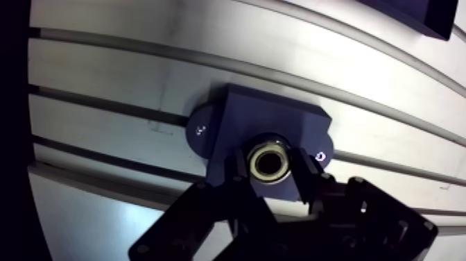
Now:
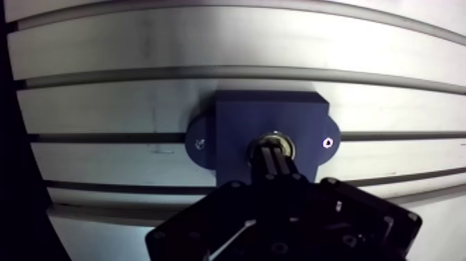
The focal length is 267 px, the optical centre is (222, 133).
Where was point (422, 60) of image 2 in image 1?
[422, 100]
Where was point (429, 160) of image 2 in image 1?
[408, 196]
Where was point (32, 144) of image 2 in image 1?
[30, 95]
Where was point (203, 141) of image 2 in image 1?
[204, 129]
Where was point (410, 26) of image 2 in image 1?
[419, 66]
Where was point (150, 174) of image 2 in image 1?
[142, 151]
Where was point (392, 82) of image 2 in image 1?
[390, 114]
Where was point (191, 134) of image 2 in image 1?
[194, 120]
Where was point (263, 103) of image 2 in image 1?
[272, 104]
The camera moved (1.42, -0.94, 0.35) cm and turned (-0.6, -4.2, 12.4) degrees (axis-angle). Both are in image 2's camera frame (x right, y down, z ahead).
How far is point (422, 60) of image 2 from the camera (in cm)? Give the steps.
Same point in image 1: (422, 100)
Lens distortion: too large to triangulate
Estimated depth: about 17.3 cm
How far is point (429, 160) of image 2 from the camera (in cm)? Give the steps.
Same point in image 1: (408, 196)
Lens distortion: too large to triangulate
Estimated depth: about 22.0 cm
